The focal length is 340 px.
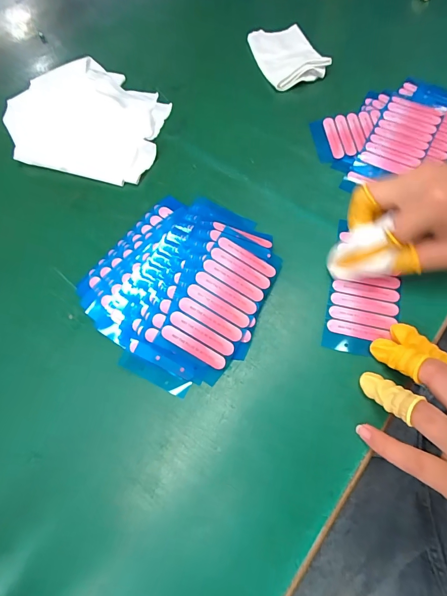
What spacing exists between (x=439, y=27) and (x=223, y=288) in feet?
1.458

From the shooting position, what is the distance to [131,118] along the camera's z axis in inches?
13.84

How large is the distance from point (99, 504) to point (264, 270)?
201 mm

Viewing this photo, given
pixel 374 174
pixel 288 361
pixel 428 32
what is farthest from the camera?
pixel 428 32

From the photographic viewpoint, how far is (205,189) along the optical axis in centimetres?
32.0

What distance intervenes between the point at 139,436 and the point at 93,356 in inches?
2.80

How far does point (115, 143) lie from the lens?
341 mm

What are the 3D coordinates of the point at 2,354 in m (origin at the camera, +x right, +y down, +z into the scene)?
(-0.174, 0.045, 0.268)

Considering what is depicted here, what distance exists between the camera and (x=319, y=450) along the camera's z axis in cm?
22.8

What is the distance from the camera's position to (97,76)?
36.9 cm

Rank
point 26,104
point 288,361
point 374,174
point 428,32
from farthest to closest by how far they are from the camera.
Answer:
point 428,32 → point 26,104 → point 374,174 → point 288,361

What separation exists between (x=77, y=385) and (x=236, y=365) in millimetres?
121

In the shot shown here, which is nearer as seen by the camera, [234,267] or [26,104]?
[234,267]

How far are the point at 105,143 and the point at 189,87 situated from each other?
0.116 metres

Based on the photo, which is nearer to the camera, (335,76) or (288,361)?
(288,361)

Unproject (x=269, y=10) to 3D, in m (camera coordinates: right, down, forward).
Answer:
(0.079, -0.485, 0.572)

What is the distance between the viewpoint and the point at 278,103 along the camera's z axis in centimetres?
36.7

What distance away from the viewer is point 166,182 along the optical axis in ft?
1.072

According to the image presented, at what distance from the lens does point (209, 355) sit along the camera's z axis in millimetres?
247

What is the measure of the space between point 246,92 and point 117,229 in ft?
0.702

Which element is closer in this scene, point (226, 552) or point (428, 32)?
point (226, 552)

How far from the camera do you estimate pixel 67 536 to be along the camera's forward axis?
21.5 centimetres

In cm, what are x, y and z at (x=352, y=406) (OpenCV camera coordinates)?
(9.2, 7.7, 23.8)
